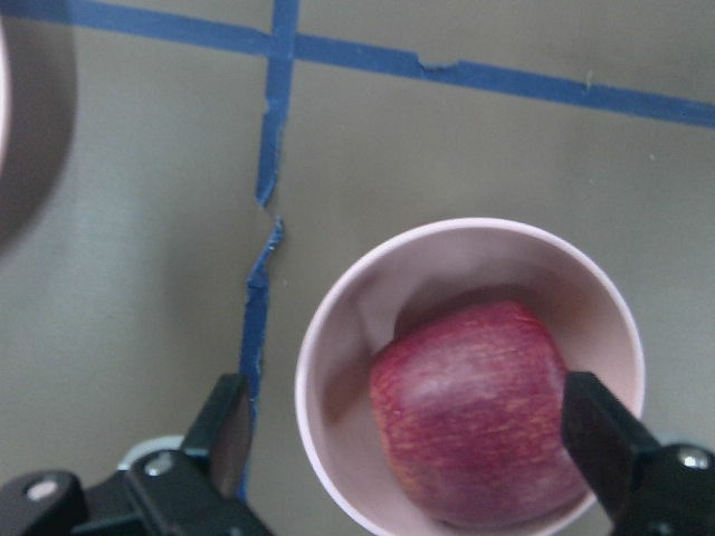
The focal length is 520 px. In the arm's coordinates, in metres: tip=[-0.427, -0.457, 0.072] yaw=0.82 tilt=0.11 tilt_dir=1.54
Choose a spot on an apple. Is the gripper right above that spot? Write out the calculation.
Apple: at (467, 385)
Going straight down, the gripper lands at: (395, 368)
Gap right in the image ≈ 0.024 m
Gap up in the image ≈ -0.004 m
Image right, in the arm's axes = (cos(yaw), sin(yaw)) = (cos(0.82), sin(0.82)) = (0.682, 0.731)
Image up, in the arm's axes = (-sin(yaw), cos(yaw)) = (-0.731, 0.682)
Move = gap right × image right + gap up × image up = 0.024 × (0.682, 0.731) + (-0.004) × (-0.731, 0.682) = (0.019, 0.015) m
New position = tip + move = (-0.427, -0.457) + (0.019, 0.015) = (-0.408, -0.442) m
Distance to move = √(0.019² + 0.015²) = 0.024 m
Lined up (within 0.02 m)? 0.024 ≥ 0.02, so no
